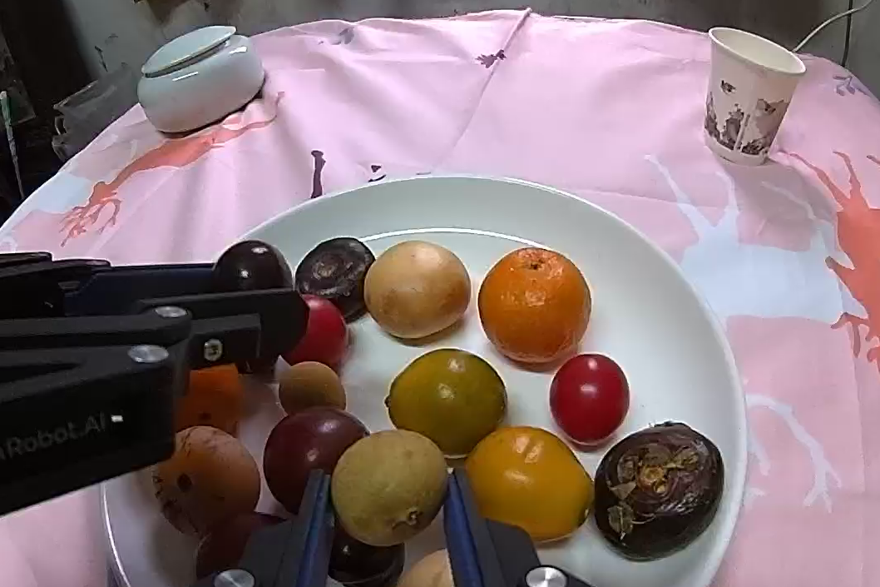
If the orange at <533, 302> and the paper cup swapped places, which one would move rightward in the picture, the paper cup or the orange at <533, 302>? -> The orange
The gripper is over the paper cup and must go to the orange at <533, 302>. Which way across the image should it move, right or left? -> Left
